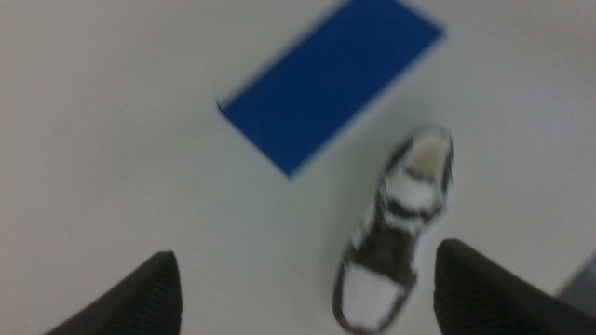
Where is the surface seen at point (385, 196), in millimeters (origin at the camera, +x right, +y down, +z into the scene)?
(57, 19, 293)

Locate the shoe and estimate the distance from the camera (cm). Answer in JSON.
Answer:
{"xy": [399, 232], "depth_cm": 28.4}

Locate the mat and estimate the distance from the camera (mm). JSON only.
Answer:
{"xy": [331, 79], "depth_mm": 383}

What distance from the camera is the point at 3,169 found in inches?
16.15

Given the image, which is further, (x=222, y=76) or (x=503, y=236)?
(x=222, y=76)

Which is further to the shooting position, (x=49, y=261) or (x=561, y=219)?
(x=49, y=261)

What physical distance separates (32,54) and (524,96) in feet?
1.595

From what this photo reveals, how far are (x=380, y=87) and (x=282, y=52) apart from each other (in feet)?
0.329

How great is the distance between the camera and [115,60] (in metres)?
0.430

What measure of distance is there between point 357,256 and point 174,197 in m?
0.175

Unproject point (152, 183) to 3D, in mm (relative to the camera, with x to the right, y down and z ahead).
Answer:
(-135, 13, 380)

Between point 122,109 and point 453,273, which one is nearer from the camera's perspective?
point 453,273

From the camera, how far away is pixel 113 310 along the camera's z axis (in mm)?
83

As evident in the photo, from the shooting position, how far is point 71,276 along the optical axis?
0.365m

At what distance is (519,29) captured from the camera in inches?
14.49

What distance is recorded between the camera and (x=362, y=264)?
285mm

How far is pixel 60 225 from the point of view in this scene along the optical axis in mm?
382

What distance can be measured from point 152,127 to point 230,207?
0.371ft

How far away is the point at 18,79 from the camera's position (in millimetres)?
443
